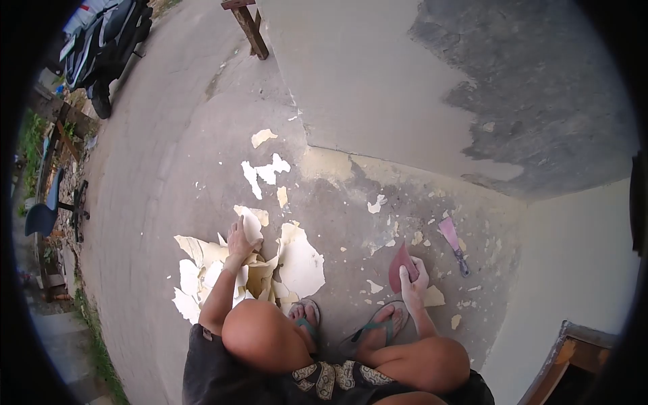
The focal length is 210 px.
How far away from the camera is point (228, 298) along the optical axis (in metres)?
0.40

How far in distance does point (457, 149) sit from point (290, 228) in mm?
511

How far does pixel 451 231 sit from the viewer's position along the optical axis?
0.56 metres

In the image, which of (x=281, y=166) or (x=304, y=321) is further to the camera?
(x=281, y=166)

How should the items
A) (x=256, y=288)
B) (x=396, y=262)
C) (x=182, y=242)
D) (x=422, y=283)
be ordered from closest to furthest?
1. (x=422, y=283)
2. (x=396, y=262)
3. (x=256, y=288)
4. (x=182, y=242)

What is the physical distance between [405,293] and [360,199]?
300 mm

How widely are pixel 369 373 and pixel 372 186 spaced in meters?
0.49

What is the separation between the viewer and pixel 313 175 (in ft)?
2.10

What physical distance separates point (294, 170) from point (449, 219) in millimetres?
514

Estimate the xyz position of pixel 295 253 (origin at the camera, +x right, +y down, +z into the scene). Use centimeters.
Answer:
(-10.4, 14.9, 60.6)

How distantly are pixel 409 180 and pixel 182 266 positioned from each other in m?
0.89

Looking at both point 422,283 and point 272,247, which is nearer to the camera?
point 422,283

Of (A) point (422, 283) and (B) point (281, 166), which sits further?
(B) point (281, 166)

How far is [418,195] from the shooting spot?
0.59m

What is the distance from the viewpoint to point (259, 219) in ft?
2.08

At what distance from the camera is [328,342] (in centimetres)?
54.1

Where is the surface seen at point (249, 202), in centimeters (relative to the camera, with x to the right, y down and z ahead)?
(-26.6, -0.4, 65.1)

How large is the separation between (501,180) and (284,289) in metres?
0.74

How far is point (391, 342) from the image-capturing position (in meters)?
0.50

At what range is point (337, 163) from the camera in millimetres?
633

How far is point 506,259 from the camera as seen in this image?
1.652ft

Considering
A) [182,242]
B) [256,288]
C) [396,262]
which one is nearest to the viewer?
[396,262]

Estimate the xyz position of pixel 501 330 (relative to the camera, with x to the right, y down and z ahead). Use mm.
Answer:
(637, 471, 455)
